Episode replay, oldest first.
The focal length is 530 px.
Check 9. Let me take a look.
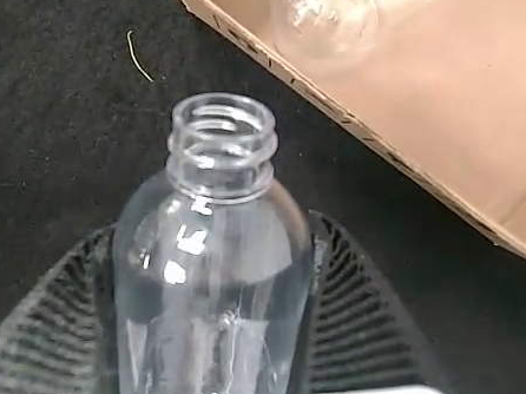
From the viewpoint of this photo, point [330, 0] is 196 millimetres away.
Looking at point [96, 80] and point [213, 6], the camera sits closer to point [213, 6].
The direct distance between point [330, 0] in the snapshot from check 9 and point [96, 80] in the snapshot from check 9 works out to 94 millimetres.
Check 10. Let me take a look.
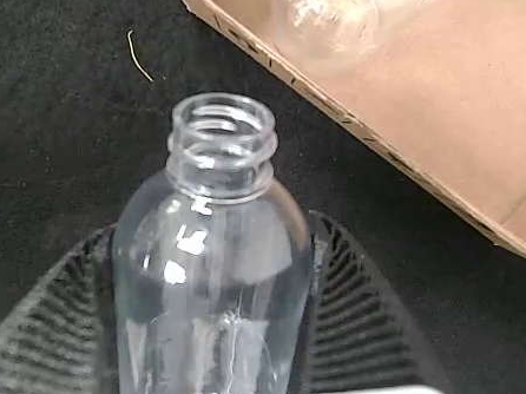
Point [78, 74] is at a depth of 203 millimetres.
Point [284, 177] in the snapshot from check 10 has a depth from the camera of 205 millimetres.
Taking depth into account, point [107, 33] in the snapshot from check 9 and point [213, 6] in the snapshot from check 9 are 68 millimetres apart.
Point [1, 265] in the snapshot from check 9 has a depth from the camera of 211 millimetres.
